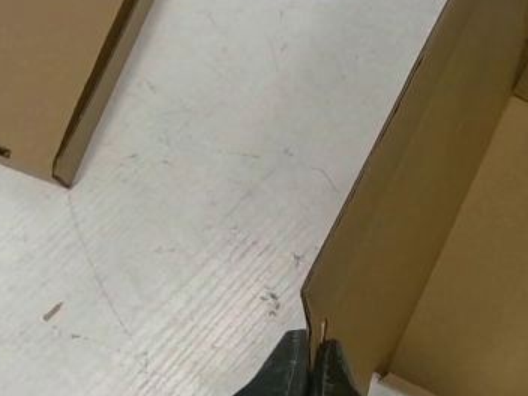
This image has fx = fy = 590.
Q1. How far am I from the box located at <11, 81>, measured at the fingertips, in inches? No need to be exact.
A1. About 9 in.

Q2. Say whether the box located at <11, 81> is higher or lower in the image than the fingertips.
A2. Higher.

